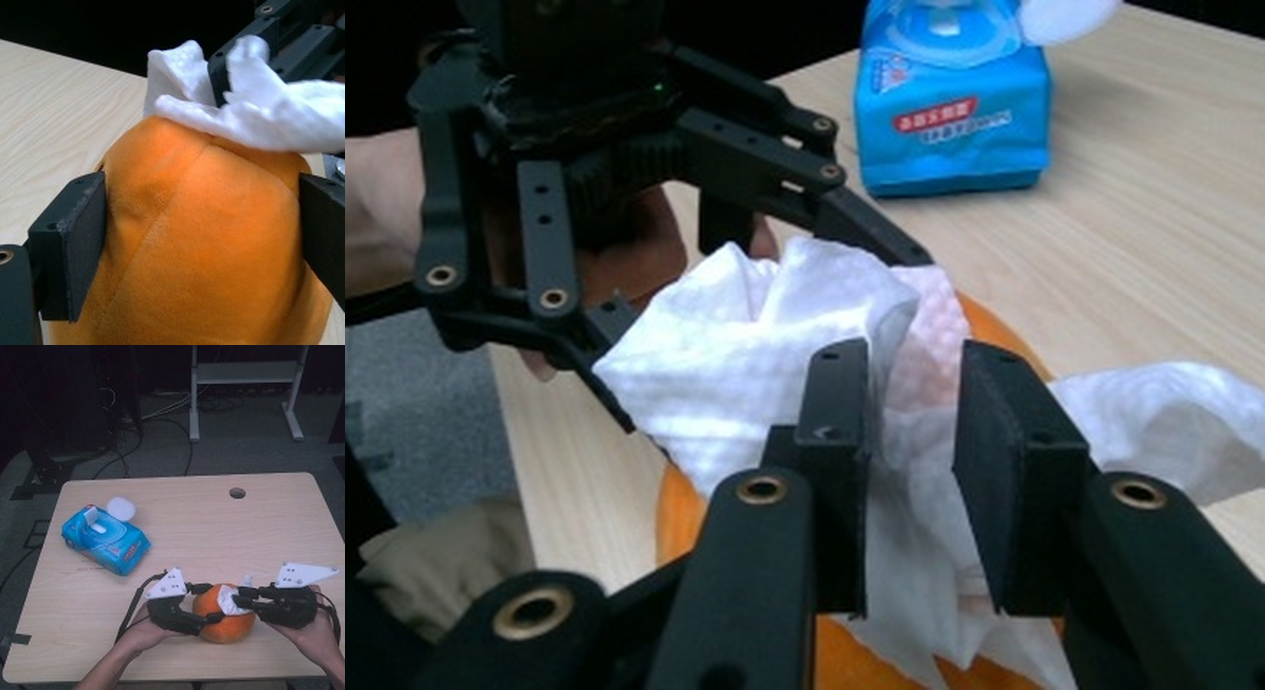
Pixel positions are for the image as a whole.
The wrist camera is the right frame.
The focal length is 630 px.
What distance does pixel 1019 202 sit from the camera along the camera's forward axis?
368 millimetres

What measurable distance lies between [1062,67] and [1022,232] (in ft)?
0.751

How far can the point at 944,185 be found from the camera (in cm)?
37.3

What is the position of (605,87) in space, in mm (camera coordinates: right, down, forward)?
(-54, -70, 173)

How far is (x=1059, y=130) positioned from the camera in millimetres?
420

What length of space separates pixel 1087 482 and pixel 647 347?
0.229ft

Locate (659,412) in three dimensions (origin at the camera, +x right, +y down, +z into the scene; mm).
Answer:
(-23, 11, 104)

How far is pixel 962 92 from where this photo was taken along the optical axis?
346 mm

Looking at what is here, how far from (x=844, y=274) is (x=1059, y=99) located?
0.420 metres

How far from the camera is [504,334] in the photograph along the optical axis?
0.461ft

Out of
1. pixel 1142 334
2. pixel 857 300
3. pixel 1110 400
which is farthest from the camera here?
pixel 1142 334

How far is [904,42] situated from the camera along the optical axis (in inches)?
15.52

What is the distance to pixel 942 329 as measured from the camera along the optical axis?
12.4 centimetres

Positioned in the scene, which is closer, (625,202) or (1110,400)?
(1110,400)

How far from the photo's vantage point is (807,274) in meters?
0.113

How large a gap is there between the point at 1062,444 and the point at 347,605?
35.7 cm

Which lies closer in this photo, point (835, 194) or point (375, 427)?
point (835, 194)
